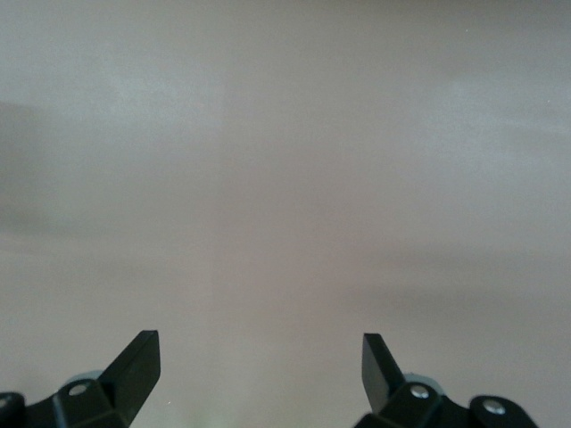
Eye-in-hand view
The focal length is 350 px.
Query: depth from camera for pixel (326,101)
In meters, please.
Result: 0.549 meters
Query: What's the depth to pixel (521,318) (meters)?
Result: 0.598 meters
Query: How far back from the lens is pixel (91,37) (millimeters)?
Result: 543 millimeters
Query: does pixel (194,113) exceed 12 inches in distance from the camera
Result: yes
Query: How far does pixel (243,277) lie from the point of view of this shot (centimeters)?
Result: 59.9 centimeters
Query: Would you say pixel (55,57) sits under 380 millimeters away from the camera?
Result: no
